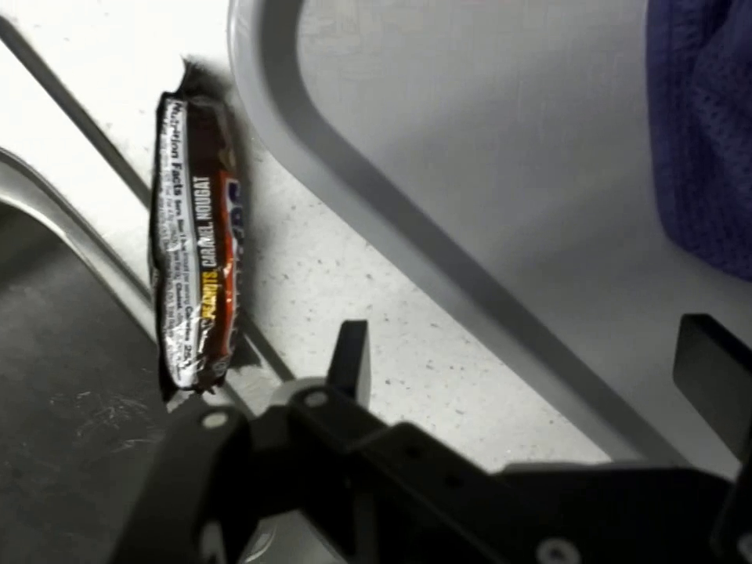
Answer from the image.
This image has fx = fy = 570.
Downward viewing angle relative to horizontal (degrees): 66
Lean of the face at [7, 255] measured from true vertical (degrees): 61
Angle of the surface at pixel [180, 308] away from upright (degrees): 73
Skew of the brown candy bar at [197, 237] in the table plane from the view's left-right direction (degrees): 84
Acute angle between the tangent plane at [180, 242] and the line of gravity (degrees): 72
